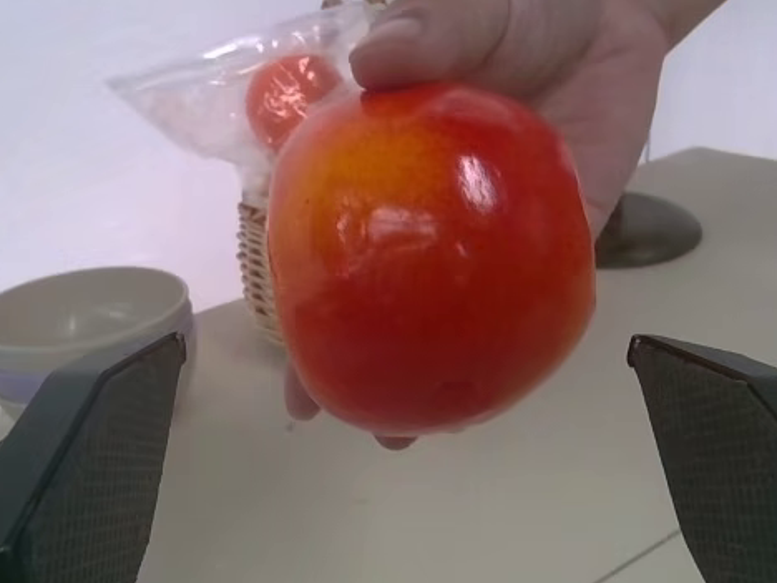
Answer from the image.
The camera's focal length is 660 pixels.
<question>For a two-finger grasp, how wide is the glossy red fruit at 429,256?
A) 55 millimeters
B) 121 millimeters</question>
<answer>A</answer>
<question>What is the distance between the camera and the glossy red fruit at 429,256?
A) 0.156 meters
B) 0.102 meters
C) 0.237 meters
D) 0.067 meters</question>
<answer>B</answer>
